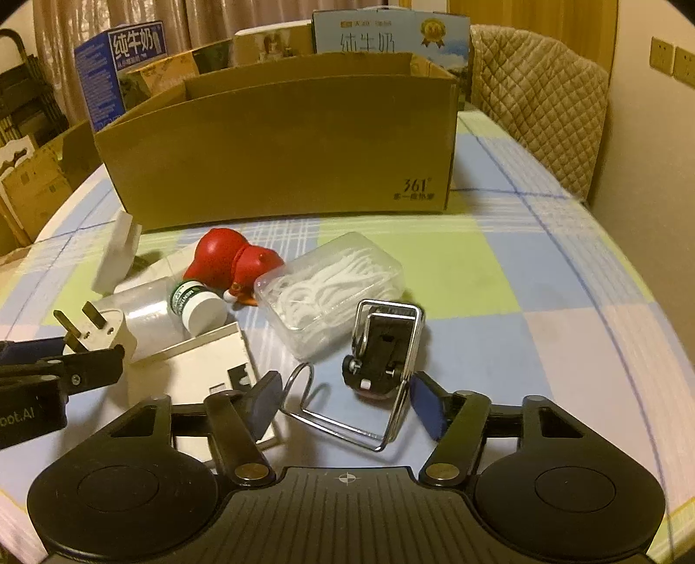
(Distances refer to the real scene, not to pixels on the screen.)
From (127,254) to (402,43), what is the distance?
1.678ft

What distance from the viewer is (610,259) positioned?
238 mm

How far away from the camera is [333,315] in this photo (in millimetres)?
189

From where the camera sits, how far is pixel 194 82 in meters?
0.346

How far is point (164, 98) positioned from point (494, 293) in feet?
1.422

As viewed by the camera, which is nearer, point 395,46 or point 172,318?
point 172,318

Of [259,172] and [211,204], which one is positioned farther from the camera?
[211,204]

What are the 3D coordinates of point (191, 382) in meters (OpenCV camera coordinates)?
(-0.098, 0.051, 0.184)

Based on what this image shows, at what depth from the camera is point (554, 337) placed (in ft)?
0.618

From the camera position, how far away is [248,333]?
20.9cm

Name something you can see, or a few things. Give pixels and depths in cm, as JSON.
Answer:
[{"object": "flat white plate", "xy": [208, 364], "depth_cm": 19.3}, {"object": "metal clip stand", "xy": [414, 348], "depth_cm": 16.5}, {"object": "floss pick box", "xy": [329, 286], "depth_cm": 19.9}, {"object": "cardboard box", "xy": [278, 147], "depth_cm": 23.8}, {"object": "white plug", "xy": [108, 334], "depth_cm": 14.4}]

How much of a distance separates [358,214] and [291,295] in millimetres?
133

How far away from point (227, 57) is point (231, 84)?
0.448ft

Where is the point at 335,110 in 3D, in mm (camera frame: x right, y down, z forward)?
(-9, -142, 214)

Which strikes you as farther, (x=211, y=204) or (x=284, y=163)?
(x=211, y=204)

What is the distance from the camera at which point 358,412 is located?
6.62 inches

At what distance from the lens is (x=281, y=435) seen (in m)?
0.160

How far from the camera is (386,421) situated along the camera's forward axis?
6.42 inches
